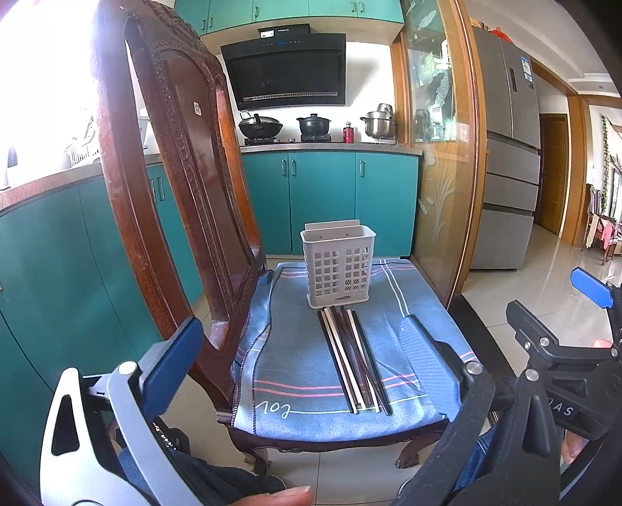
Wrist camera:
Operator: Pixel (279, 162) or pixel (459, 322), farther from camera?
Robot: pixel (279, 162)
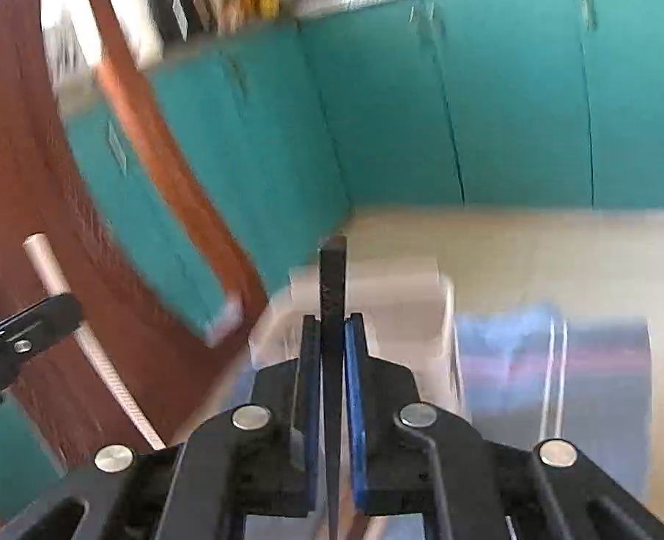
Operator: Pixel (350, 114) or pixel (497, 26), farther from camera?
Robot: pixel (350, 114)
